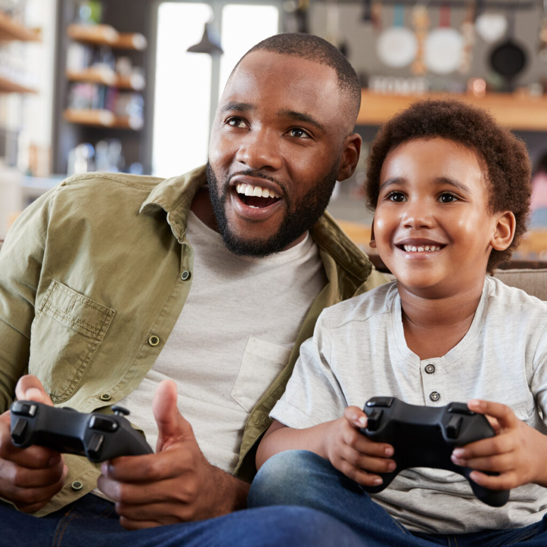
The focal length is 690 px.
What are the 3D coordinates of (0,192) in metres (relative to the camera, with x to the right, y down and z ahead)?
(-1.57, -0.47, 3.95)

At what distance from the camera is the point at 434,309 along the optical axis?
1171 mm

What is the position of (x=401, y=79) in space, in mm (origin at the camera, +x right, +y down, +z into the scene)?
(1171, -1772, 6270)

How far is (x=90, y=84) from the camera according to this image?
20.4 ft

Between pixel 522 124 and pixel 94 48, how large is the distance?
155 inches

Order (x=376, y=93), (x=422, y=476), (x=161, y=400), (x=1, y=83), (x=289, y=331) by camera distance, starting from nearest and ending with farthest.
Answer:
(x=161, y=400), (x=422, y=476), (x=289, y=331), (x=1, y=83), (x=376, y=93)

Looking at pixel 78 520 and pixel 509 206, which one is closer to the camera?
pixel 78 520

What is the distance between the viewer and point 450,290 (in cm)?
115

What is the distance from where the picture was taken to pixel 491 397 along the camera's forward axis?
3.52 feet

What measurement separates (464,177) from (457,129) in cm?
9

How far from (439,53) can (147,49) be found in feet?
9.03

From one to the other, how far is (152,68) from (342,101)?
18.3 feet

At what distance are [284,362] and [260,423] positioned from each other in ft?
0.45

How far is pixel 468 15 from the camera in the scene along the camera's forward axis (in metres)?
5.39

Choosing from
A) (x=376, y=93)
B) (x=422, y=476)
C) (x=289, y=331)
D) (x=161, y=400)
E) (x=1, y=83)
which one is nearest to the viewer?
(x=161, y=400)

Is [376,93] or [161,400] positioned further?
[376,93]

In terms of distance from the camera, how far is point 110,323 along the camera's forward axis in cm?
124

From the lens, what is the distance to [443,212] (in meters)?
1.12

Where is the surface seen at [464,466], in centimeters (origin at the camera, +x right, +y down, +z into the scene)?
(23, 24, 83)

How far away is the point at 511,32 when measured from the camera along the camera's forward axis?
236 inches

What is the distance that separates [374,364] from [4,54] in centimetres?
442

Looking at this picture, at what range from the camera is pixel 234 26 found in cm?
662
